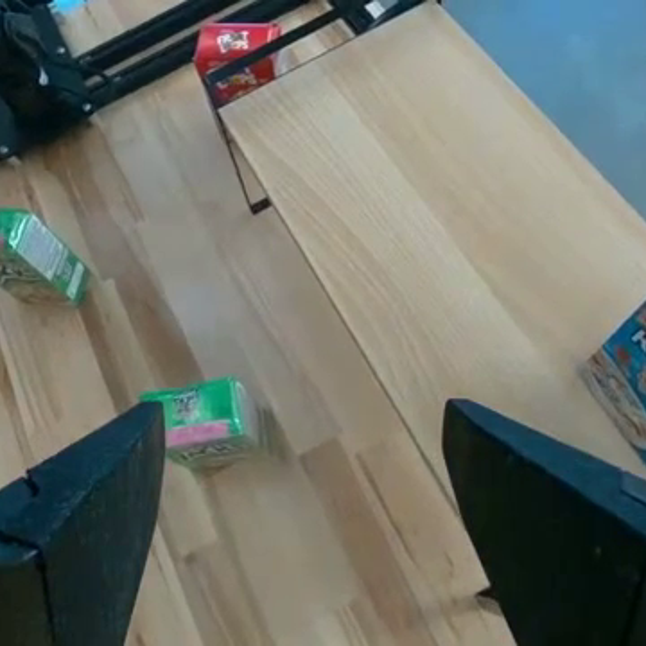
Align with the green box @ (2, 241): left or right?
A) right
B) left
B
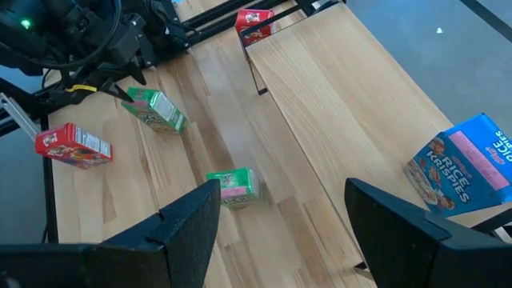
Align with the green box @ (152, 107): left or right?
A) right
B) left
B
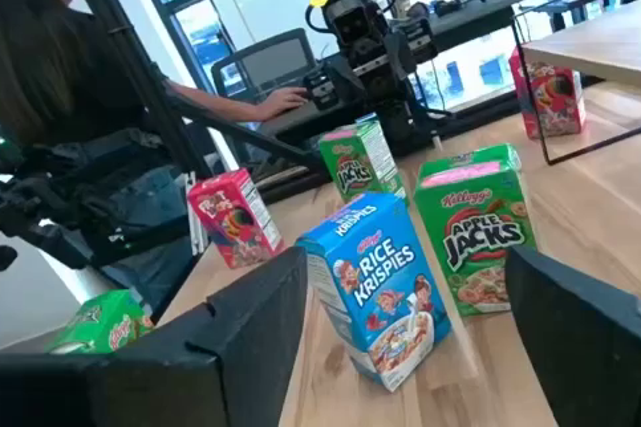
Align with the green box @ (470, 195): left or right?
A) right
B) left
A
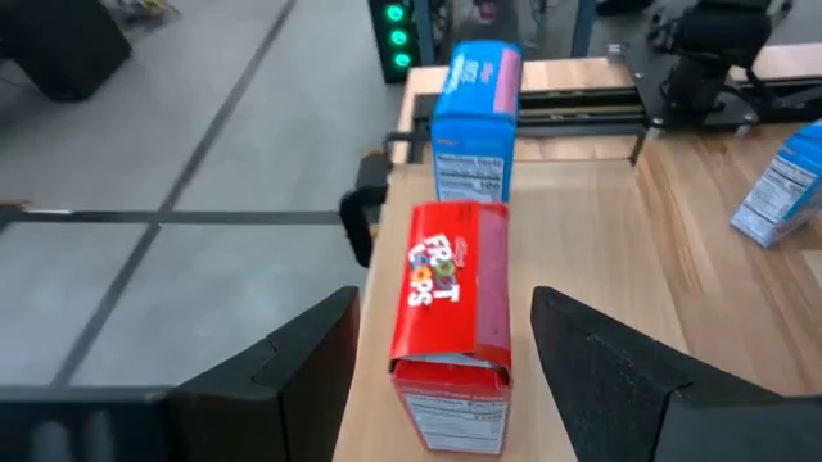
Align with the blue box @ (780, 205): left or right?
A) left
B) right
B
